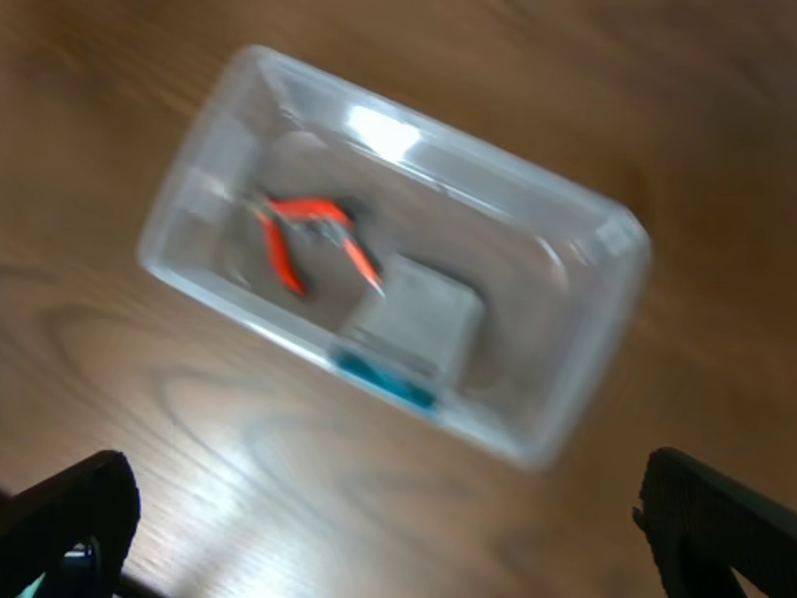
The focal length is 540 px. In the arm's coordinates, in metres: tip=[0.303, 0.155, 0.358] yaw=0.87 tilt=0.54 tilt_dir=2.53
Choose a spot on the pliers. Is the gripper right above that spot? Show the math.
Pliers: at (281, 254)
Spot straight below the gripper: (400, 393)
Error right in the picture ≈ -0.107 m
Error up in the picture ≈ 0.111 m
Picture right, in the arm's axes = (cos(yaw), sin(yaw)) = (cos(0.87), sin(0.87)) = (0.645, 0.764)
Picture up, in the arm's axes = (-sin(yaw), cos(yaw)) = (-0.764, 0.645)
Move = error right × picture right + error up × picture up = -0.107 × (0.645, 0.764) + 0.111 × (-0.764, 0.645) = (-0.154, -0.010) m
Goal = tip + move = (0.303, 0.155) + (-0.154, -0.010) = (0.149, 0.145) m
Distance to move = √((-0.154)² + (-0.010)²) = 0.154 m
Lined up (within 0.02 m)? 0.154 ≥ 0.02, so no
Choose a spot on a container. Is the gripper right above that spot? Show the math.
Container: at (608, 225)
Spot straight below the gripper: (400, 393)
Error right in the picture ≈ 0.146 m
Error up in the picture ≈ 0.118 m
Picture right, in the arm's axes = (cos(yaw), sin(yaw)) = (cos(0.87), sin(0.87)) = (0.645, 0.764)
Picture up, in the arm's axes = (-sin(yaw), cos(yaw)) = (-0.764, 0.645)
Move = error right × picture right + error up × picture up = 0.146 × (0.645, 0.764) + 0.118 × (-0.764, 0.645) = (0.004, 0.188) m
Goal = tip + move = (0.303, 0.155) + (0.004, 0.188) = (0.307, 0.343) m
Distance to move = √(0.004² + 0.188²) = 0.188 m
Lined up (within 0.02 m)? 0.188 ≥ 0.02, so no
